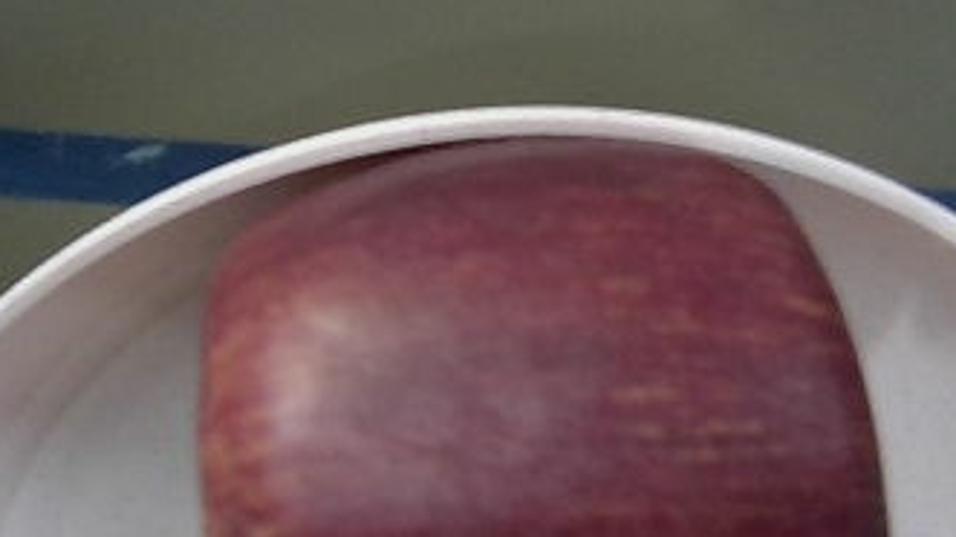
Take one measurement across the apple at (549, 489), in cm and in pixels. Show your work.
Physical size ≈ 6.7 cm
Edges: (206, 524), (876, 457)
Apparent size = √((876 - 206)² + (524 - 457)²) = 673 px
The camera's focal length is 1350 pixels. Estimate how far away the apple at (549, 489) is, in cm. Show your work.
Depth = focal length · physical size / apparent size = 1350 · 6.7 / 673 = 13.4 cm
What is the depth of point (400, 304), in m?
0.130
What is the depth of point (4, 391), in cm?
17.0
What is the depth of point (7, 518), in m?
0.186
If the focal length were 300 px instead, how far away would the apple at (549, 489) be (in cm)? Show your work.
Depth = focal length · physical size / apparent size = 300 · 6.7 / 673 = 3.0 cm
